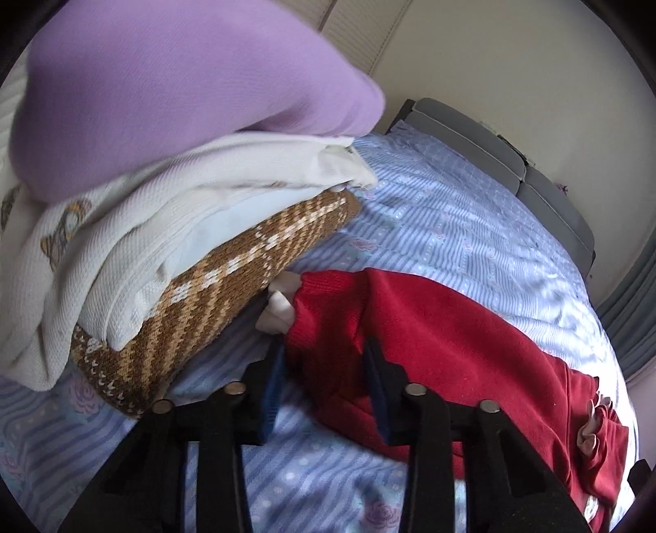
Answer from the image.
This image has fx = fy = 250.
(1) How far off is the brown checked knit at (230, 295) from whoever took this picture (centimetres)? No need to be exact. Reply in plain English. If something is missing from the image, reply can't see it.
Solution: The distance between the lens and the brown checked knit at (230, 295) is 11cm.
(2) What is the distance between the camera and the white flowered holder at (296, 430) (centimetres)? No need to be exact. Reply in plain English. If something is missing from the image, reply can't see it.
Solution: can't see it
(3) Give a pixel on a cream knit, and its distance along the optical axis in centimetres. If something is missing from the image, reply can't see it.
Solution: (144, 246), 4cm
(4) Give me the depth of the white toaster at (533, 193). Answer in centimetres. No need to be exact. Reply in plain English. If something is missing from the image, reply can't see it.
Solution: can't see it
